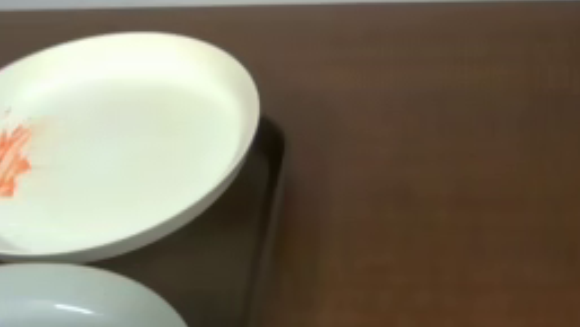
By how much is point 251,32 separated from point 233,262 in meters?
0.266

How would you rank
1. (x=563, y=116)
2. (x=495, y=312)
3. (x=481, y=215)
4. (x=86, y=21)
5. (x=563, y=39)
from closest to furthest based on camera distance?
(x=495, y=312) → (x=481, y=215) → (x=563, y=116) → (x=563, y=39) → (x=86, y=21)

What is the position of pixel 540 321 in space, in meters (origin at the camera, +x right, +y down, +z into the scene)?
(0.109, 0.068, 0.317)

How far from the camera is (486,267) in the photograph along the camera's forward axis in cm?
34.7

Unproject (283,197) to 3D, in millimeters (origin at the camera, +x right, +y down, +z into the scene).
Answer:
(-3, 18, 405)

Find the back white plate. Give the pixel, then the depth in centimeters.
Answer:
(89, 143), 44.8 centimeters

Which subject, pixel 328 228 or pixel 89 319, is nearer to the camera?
pixel 89 319

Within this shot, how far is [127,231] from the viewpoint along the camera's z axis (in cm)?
38.8

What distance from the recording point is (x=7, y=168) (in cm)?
43.5

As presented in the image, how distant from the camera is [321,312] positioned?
0.336 meters

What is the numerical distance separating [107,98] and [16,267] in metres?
0.160

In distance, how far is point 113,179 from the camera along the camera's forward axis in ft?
1.385

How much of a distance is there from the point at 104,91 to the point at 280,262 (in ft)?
0.624

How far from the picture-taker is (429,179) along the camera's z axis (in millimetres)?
407

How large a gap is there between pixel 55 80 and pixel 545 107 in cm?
31.4

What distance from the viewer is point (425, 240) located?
366 mm

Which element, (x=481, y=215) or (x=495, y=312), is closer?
(x=495, y=312)

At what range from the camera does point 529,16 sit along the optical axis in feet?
1.862
